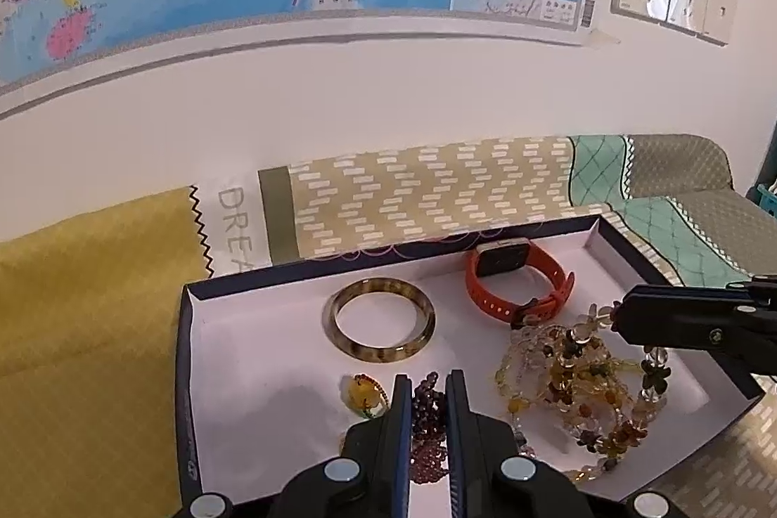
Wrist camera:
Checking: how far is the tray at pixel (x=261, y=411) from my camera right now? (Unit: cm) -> 20.0
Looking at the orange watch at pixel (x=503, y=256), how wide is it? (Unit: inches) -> 2.7
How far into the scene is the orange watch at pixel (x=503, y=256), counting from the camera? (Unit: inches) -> 11.2
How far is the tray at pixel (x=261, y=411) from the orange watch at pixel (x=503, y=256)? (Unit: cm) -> 17.9
